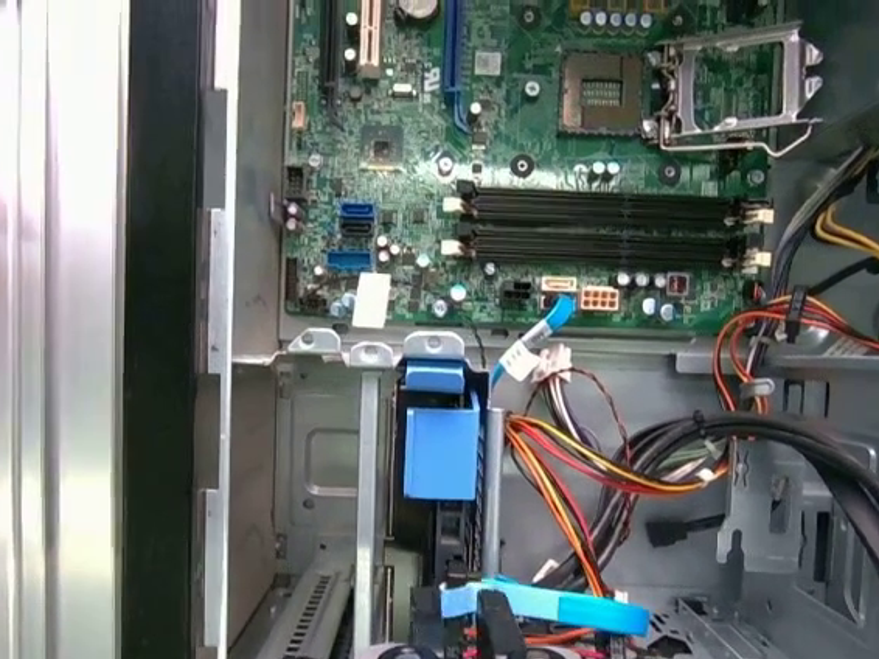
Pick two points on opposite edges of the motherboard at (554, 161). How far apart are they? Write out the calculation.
True span: about 24.6 cm
Opposite edges: (286, 153), (768, 168)
Span in pixels = sqrt((768 - 286)^2 + (168 - 153)^2) = 482 px
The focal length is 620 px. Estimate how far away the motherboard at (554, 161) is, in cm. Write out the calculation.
Distance = focal length * true span / span in pixels = 620 * 24.6 / 482 = 31.6 cm
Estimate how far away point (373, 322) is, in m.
0.253
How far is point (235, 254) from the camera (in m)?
0.250
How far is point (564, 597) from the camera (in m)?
0.225
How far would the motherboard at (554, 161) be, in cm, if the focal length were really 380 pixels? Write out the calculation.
Distance = focal length * true span / span in pixels = 380 * 24.6 / 482 = 19.4 cm
